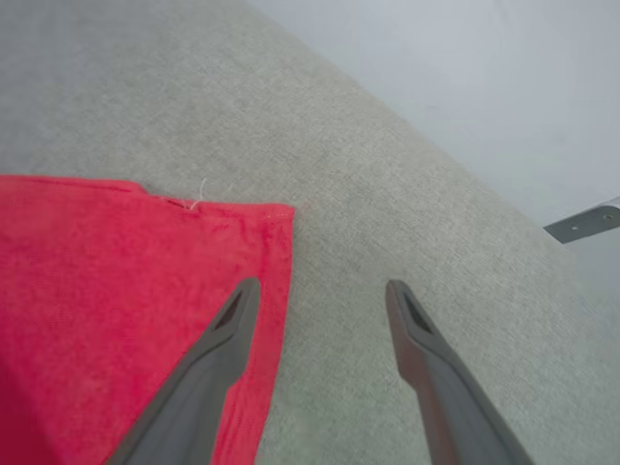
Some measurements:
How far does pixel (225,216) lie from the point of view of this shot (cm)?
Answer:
Depth: 19 centimeters.
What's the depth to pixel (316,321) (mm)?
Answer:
It's roughly 186 millimeters from the lens.
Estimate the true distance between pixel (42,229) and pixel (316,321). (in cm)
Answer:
Approximately 15 centimeters.
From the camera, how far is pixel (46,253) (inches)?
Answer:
That's 6 inches.
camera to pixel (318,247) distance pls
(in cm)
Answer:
It's roughly 20 centimeters from the lens.
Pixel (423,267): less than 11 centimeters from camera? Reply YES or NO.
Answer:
NO.
